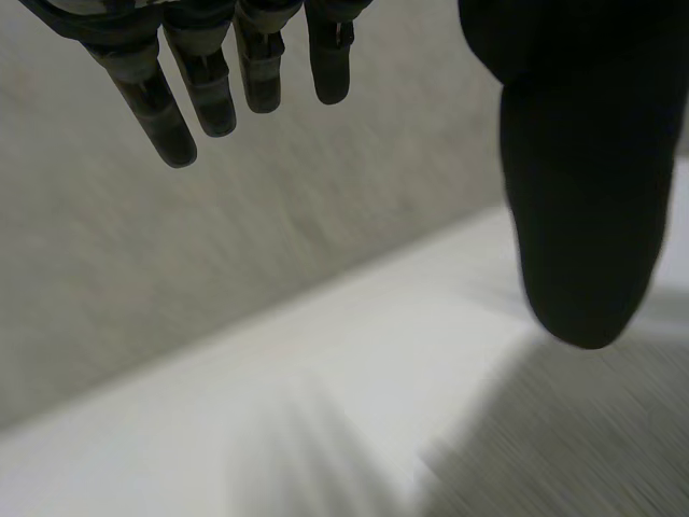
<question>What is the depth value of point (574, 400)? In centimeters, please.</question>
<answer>Approx. 35.9 cm.</answer>
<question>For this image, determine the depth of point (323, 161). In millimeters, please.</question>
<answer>Approx. 670 mm.</answer>
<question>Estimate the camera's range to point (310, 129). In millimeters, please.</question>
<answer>Approx. 654 mm.</answer>
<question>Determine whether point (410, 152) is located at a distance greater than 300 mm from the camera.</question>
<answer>Yes.</answer>
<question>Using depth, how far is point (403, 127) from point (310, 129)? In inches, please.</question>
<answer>Approx. 6.4 in.</answer>
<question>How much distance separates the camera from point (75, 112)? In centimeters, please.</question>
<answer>Approx. 54.1 cm.</answer>
